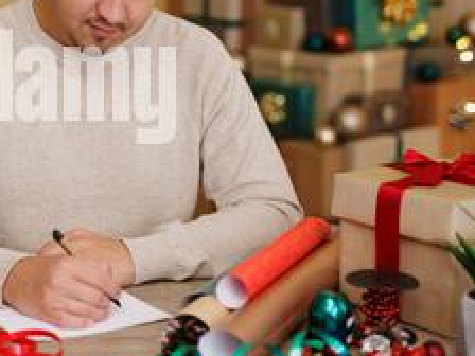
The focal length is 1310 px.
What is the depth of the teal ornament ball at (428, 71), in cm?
454.7
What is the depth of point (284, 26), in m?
4.574
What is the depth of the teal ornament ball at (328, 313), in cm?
151.3
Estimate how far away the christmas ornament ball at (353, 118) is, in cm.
438.1
